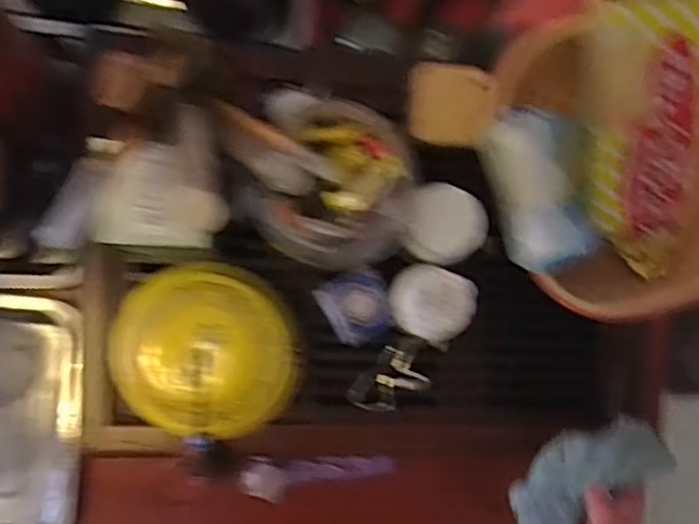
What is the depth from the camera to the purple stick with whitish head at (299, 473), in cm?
57.3
